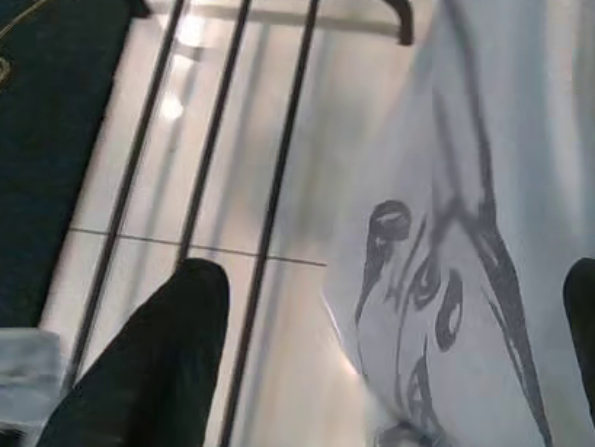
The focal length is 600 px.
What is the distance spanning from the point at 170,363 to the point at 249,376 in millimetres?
730

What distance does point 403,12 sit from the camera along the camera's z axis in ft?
2.777

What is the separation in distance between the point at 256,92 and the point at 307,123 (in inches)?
3.91

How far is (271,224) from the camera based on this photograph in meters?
0.841

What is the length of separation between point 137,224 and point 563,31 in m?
0.806

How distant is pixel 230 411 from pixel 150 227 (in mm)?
284

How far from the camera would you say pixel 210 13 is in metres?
0.975

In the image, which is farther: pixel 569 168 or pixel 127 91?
pixel 127 91

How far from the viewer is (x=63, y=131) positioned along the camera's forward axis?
92.2 cm

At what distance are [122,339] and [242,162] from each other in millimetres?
817

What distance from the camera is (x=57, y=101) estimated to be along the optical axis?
3.093ft

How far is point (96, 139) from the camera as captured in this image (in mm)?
926

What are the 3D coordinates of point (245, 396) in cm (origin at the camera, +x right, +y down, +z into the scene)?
(-6.8, 22.3, 77.2)

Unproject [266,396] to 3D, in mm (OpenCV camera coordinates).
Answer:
(-39, 223, 767)

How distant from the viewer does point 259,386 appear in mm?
773

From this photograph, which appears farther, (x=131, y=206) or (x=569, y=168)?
(x=131, y=206)

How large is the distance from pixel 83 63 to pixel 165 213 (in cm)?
29.8

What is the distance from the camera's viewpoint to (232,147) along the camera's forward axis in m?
0.896

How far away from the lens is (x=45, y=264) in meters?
0.857

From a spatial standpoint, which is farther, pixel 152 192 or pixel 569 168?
pixel 152 192

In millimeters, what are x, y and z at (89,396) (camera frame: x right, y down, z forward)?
(-23, 19, 68)
